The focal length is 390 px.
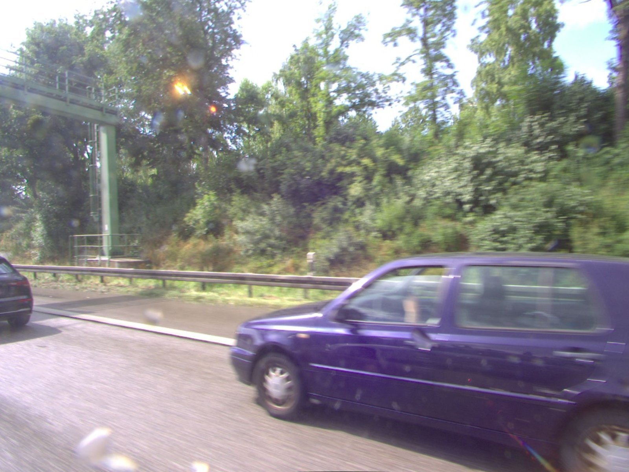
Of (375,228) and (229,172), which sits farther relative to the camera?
(229,172)

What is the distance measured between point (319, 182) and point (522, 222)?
8.58m

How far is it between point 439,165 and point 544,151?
3.40m

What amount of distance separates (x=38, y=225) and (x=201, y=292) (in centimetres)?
2377

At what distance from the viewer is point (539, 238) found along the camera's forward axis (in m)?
9.43

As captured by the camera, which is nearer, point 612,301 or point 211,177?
point 612,301

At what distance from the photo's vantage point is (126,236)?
73.1ft

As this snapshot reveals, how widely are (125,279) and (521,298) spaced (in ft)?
55.9

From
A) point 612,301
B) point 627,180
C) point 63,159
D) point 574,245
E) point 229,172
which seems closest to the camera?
point 612,301

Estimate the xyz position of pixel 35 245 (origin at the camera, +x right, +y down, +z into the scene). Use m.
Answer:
(-19.29, 0.67, 28.16)

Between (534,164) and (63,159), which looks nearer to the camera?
(534,164)

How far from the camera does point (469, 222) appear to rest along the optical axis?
38.5 feet

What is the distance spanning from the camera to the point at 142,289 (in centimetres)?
1328

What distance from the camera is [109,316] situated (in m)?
8.70

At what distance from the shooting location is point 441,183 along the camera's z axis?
497 inches

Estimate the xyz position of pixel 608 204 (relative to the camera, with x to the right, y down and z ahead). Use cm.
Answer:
(757, -78, 945)

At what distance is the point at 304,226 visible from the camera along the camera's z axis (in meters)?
15.8

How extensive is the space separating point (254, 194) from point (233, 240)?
3.87 m

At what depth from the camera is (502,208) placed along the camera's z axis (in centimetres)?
1074

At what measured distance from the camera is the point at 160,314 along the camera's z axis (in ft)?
29.1

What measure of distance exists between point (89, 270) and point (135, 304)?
6.60 meters

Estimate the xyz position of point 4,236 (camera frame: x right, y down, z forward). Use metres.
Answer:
(-26.05, 0.11, 34.41)

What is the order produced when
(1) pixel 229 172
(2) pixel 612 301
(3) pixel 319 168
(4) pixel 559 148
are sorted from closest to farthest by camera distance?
1. (2) pixel 612 301
2. (4) pixel 559 148
3. (3) pixel 319 168
4. (1) pixel 229 172
